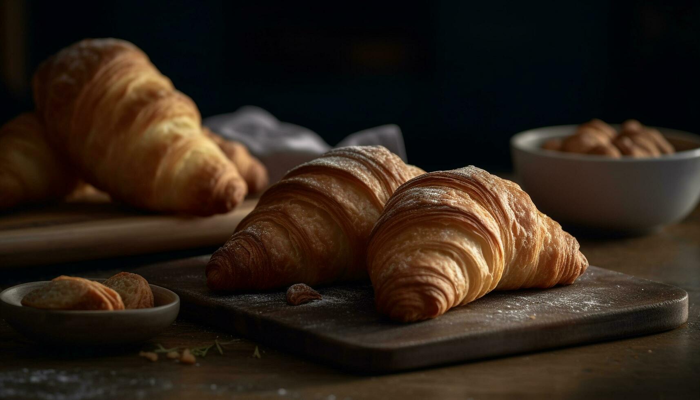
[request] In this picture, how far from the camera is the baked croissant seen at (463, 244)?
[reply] 663 millimeters.
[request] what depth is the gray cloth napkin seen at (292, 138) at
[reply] 1107 millimeters.
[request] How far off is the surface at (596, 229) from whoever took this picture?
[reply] 950 millimeters.
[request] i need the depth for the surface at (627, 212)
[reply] 935 millimeters.
